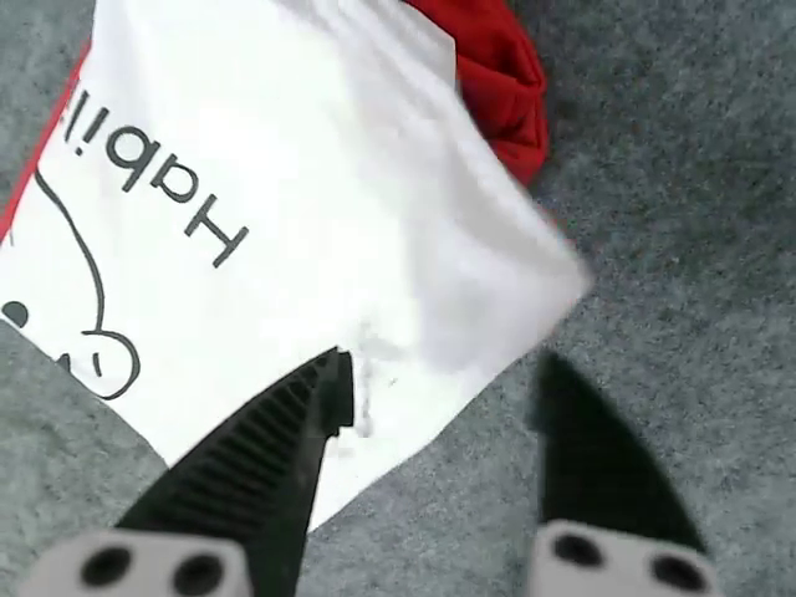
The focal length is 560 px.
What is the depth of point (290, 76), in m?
0.164
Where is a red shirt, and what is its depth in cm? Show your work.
Location: (504, 75)
Edges: (462, 94), (536, 52)
Apparent span = √((536 - 462)² + (94 - 52)²) = 85 px
Real span ≈ 2.3 cm
Distance = focal length · real span / apparent span = 560 · 2.3 / 85 = 15.2 cm
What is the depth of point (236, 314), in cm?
19.4
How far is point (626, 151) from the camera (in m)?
0.190
